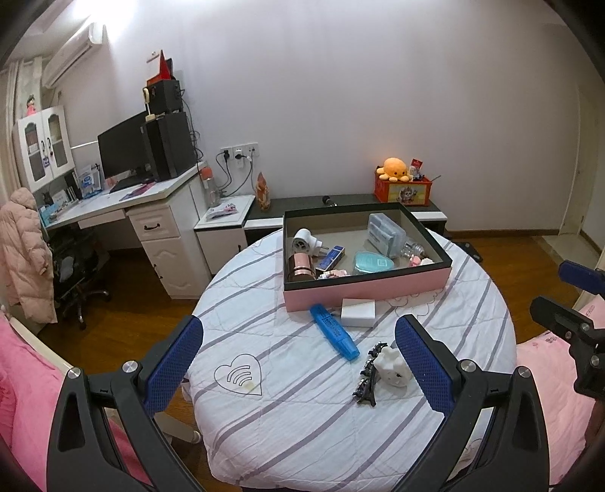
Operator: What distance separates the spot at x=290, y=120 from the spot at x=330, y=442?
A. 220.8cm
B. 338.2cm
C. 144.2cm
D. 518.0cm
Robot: C
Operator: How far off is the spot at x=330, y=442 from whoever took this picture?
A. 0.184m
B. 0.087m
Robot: A
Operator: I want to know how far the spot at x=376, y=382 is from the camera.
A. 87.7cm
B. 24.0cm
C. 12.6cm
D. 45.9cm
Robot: B
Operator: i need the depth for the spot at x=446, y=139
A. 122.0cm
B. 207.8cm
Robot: A
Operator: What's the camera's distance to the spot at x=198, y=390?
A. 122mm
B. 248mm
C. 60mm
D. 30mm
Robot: B
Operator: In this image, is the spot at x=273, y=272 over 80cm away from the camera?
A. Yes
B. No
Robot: B
